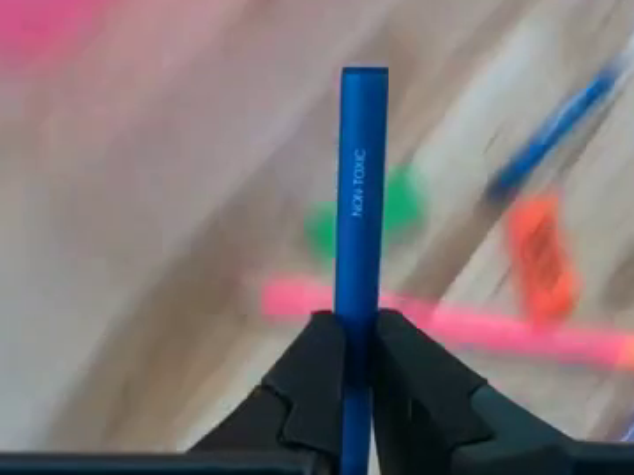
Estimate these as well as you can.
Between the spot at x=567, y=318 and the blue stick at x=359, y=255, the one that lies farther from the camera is the spot at x=567, y=318.
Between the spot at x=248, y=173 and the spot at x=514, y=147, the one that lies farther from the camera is the spot at x=514, y=147.
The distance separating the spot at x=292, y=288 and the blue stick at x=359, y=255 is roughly 5 inches.
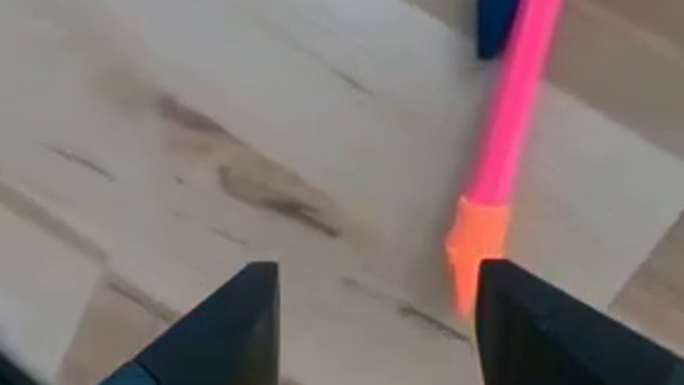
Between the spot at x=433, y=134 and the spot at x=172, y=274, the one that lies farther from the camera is the spot at x=172, y=274.
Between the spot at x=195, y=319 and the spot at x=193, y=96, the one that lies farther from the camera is the spot at x=193, y=96.
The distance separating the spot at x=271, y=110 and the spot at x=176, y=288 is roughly 2 inches.
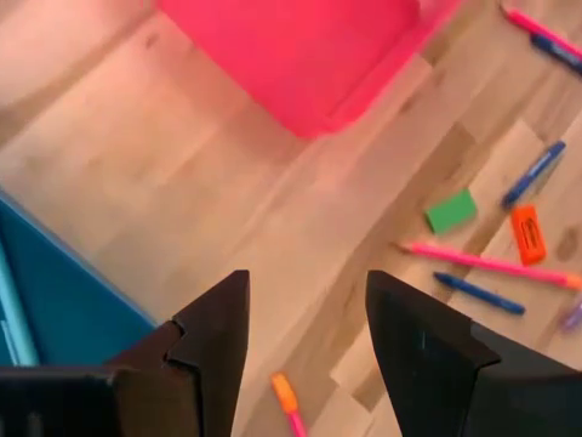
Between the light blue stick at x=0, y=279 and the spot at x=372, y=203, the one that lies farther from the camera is the spot at x=372, y=203.
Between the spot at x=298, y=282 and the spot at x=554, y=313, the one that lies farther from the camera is the spot at x=554, y=313.
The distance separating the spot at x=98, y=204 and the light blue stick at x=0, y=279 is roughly 3 inches.
